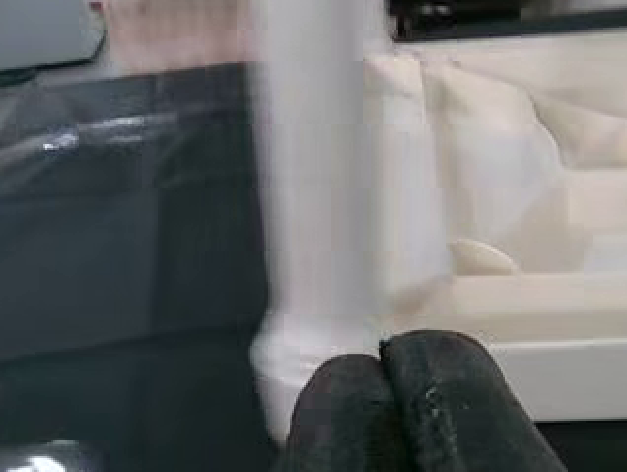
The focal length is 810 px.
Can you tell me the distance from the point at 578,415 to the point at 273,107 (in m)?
0.144

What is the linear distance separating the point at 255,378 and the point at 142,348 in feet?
0.207

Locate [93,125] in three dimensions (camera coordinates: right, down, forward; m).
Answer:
(-0.185, -0.090, 0.698)

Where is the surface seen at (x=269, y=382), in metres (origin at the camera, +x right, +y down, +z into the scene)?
(-0.014, 0.047, 0.250)

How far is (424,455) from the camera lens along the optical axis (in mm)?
71

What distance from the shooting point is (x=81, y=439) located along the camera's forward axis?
301mm

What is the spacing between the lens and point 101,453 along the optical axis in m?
0.292

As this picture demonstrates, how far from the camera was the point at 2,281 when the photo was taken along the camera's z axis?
0.441 metres

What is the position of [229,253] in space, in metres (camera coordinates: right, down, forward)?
(-0.044, 0.012, 0.430)

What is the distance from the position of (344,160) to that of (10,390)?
0.657 ft

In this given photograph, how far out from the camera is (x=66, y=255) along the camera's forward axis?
459mm

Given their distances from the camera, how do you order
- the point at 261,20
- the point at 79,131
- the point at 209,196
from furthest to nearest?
the point at 79,131, the point at 209,196, the point at 261,20

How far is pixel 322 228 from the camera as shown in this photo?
22.4 centimetres

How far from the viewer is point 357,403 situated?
0.078 metres

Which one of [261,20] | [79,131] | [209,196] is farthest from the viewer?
[79,131]

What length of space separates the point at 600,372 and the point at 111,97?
61.8cm

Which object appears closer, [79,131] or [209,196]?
[209,196]

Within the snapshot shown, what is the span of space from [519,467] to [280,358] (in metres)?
0.179

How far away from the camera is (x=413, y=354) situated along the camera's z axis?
86 mm

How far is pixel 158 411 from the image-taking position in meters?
0.310

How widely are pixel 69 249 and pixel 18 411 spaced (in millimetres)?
157
